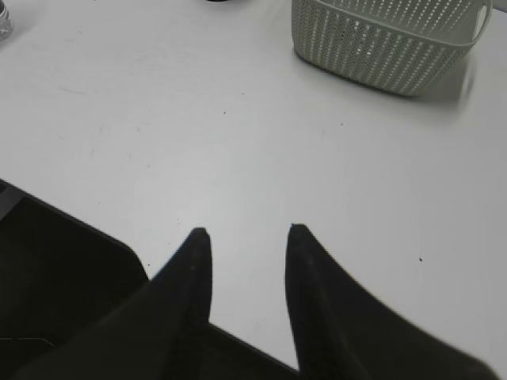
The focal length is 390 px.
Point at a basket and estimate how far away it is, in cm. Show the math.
Position in the image: (397, 47)
Edge pixels: (295, 47), (470, 47)
Size in pixels = 470 − 295 = 175 px
Real size ≈ 18.4 cm
Depth = focal length × real size / size in pixels = 390 × 18.4 / 175 = 41.0 cm
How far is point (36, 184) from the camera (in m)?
0.36
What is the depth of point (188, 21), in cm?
49.7
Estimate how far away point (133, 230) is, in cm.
34.3
